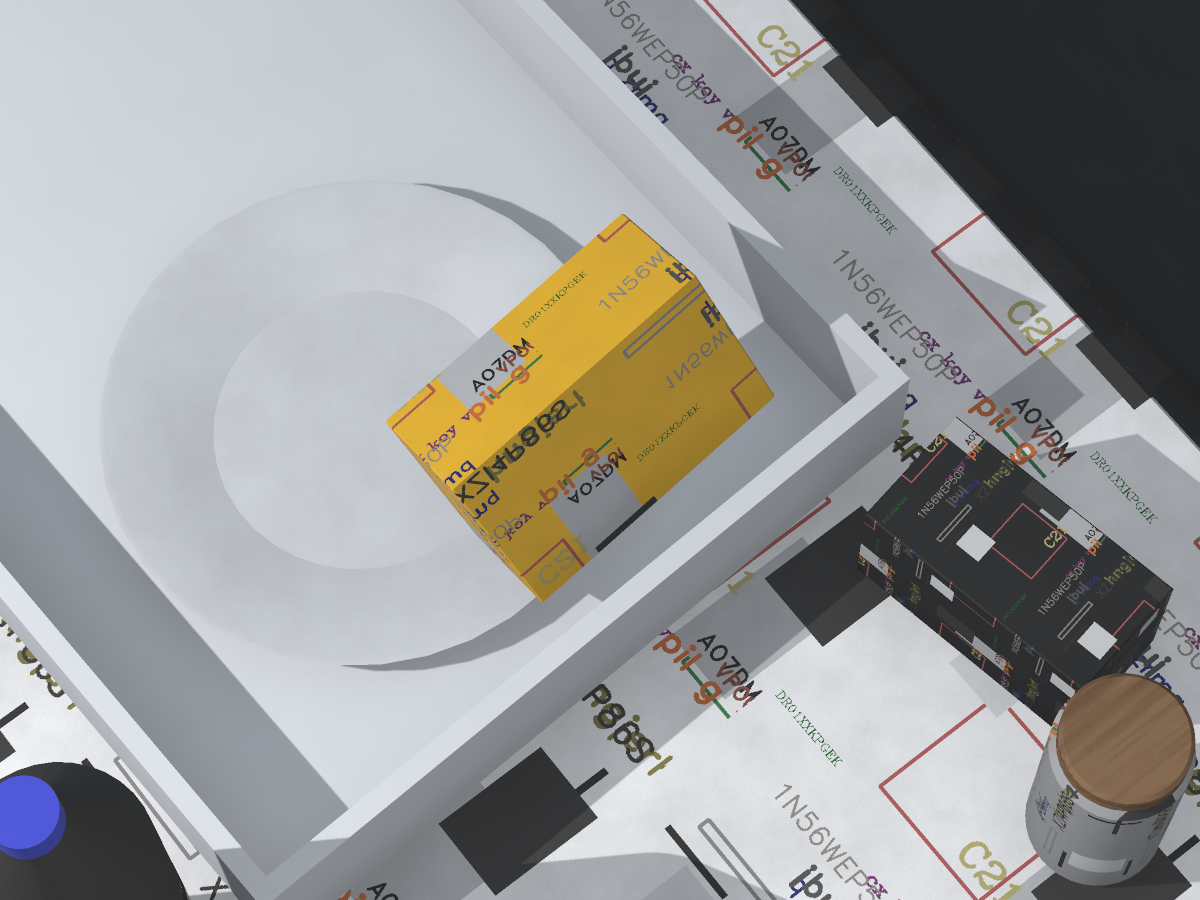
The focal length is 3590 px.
Q1. Find the depth of the spot at pixel (1177,886). In meters, please.
A1. 1.71

Q2. Tell me how far it is between the box near (582,406) and the spot at pixel (127,120). In meters, please.
A2. 0.34

Q3. is the camera less than 3.6m away from the box near (582,406)
Write 1 for yes and 0 for no.
A3. 1

Q4. For this image, determine the depth of the spot at pixel (127,120). In meters, please.
A4. 1.87

Q5. What margin of depth does the spot at pixel (415,121) have over the jar near (1110,779) (meters)?
A5. 0.28

Q6. Can you tell how far the plate near (297,413) is from the camera (meters)?
A6. 1.80

Q7. Camera distance of the spot at pixel (638,257) (meters)?
A7. 1.70

Q8. What's the range from the camera to the spot at pixel (171,700) (meters)?
A8. 1.75

